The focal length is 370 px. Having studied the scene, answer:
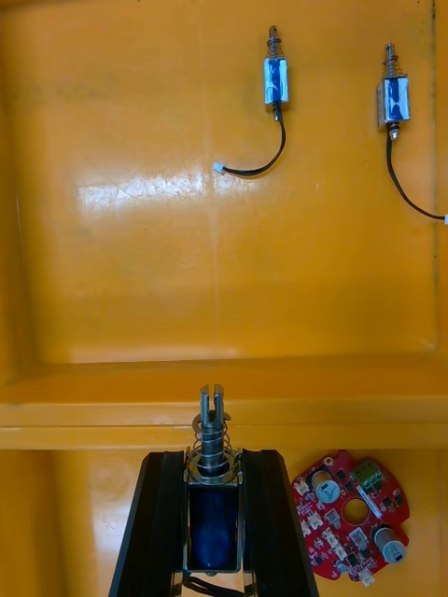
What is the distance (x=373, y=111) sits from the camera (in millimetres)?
242

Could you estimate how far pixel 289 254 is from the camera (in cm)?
25.9

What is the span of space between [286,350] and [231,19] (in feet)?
0.77

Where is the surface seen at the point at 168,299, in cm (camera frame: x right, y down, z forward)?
(-3.5, 0.8, 27.3)

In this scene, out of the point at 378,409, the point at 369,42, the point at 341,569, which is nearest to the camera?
the point at 378,409

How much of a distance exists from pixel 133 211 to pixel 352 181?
156mm

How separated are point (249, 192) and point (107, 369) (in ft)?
0.54

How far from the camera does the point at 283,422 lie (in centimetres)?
20.8

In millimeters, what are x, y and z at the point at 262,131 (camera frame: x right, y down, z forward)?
(33, -109, 252)

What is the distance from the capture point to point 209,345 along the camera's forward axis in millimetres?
273

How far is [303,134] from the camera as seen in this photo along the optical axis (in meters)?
0.25

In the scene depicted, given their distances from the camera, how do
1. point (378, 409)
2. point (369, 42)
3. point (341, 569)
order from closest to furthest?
point (378, 409) < point (369, 42) < point (341, 569)

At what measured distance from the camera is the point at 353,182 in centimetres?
24.9

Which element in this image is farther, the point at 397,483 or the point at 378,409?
the point at 397,483

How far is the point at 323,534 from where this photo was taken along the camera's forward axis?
0.26 metres

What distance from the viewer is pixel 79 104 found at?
26.5 centimetres

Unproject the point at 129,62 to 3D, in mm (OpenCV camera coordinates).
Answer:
(-61, -161, 258)

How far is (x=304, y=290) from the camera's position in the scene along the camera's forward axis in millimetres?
261

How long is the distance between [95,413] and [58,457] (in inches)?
4.52

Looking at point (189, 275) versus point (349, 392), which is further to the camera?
point (189, 275)

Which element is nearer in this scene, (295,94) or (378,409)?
(378,409)

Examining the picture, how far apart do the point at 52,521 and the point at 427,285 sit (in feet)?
1.12

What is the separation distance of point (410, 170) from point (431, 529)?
0.26m
